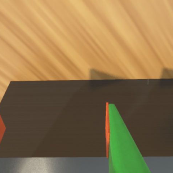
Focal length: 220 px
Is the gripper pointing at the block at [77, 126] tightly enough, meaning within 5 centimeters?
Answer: yes
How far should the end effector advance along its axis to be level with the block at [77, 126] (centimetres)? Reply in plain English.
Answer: Looking down the gripper's axis, the fingertips are behind the block at [77, 126] by 1.6 centimeters.
